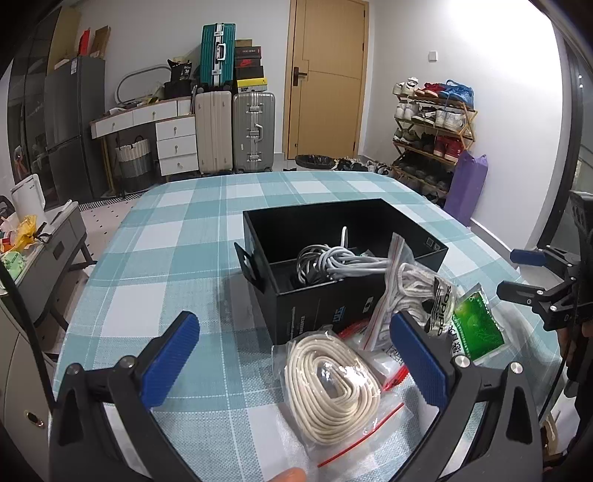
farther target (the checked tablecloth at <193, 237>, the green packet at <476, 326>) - the checked tablecloth
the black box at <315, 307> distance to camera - 150 millimeters
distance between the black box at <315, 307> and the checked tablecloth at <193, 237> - 230 millimeters
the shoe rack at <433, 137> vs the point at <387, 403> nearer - the point at <387, 403>
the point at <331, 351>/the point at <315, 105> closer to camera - the point at <331, 351>
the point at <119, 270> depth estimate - 232 millimeters
